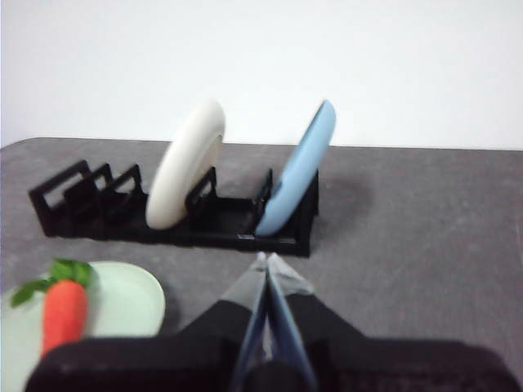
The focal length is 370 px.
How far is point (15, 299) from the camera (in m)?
0.406
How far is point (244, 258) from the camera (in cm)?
48.0
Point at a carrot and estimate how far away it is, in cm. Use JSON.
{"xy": [64, 287], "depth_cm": 39.0}
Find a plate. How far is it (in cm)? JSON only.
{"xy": [194, 149], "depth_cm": 42.5}
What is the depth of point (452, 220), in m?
0.521
